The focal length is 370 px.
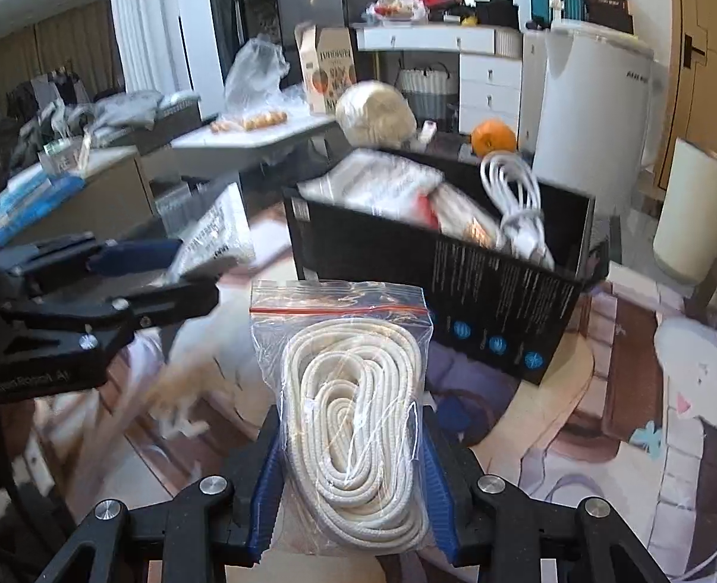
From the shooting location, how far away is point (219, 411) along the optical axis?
18.1 cm

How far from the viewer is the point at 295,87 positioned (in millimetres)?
1240

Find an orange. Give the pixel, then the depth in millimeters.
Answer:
[493, 137], 440 millimeters

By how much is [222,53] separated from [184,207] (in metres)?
2.917

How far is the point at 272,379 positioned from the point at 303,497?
4.9 cm

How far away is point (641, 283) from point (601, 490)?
0.210 metres

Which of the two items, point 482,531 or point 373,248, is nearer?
point 482,531

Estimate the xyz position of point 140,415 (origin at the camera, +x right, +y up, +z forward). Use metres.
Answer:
(-0.129, -0.070, 0.178)

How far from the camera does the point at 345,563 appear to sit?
0.118 m

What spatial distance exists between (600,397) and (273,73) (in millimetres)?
1312

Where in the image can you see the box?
(483, 296)

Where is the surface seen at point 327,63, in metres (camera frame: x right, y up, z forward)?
(-0.102, 0.806, 1.099)

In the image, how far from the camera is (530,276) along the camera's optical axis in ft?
0.498

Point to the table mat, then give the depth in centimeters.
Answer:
(631, 451), 14.1 centimeters

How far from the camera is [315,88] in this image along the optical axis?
114.4 centimetres

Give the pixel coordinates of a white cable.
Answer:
(512,201)

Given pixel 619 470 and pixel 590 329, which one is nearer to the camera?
pixel 619 470

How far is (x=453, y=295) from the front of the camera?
0.185m

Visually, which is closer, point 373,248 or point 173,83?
point 373,248

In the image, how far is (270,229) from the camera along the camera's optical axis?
337 mm

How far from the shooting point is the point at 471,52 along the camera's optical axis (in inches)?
62.22
